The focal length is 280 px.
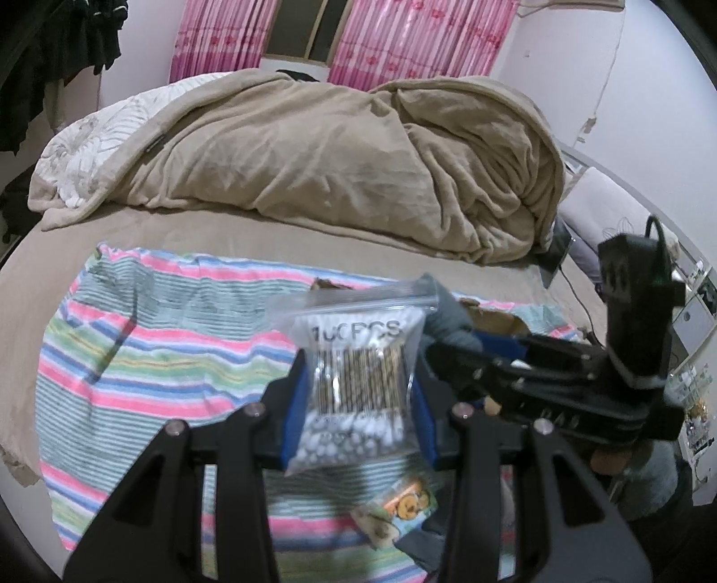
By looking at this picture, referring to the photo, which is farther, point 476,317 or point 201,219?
point 201,219

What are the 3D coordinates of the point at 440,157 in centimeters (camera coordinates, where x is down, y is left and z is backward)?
(-25.4, -16.0, -46.6)

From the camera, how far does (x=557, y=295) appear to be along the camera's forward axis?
0.635 metres

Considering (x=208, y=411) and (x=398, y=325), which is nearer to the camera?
(x=398, y=325)

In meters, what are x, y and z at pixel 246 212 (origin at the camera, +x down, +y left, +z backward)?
(-0.132, 0.188, -0.431)

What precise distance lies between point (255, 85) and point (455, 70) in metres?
2.591

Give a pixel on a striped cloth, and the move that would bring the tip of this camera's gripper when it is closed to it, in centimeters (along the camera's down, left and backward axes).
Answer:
(148, 359), offset (3.1, 19.7, -6.9)

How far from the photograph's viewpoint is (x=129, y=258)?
0.214 metres

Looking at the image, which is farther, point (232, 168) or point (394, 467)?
point (232, 168)

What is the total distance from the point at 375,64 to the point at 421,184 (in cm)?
244.7

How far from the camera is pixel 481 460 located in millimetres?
55

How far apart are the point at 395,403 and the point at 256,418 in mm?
54

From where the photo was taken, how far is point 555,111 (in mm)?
1444

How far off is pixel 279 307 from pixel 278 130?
0.404 metres

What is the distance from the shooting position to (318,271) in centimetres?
32.4

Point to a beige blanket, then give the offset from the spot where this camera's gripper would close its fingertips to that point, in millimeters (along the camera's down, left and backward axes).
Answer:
[336, 153], offset (-258, 32, -278)

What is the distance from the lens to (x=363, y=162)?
16.60 inches

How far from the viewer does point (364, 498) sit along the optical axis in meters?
0.174

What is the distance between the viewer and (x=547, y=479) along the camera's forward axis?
0.147 ft
